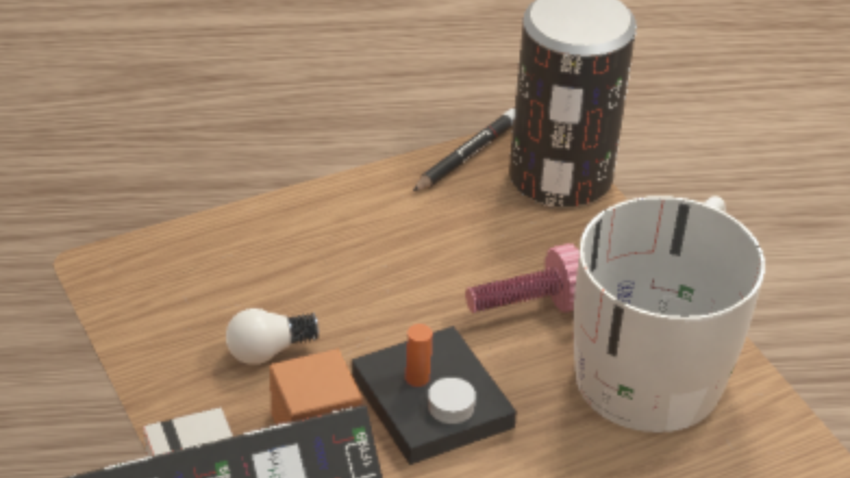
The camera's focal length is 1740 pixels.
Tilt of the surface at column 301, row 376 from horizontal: 0°
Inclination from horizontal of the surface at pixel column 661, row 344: 89°
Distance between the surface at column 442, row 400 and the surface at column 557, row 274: 12.2 cm
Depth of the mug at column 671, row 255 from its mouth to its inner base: 9.1 cm
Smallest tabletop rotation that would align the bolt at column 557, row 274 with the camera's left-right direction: 20°
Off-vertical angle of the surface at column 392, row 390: 90°
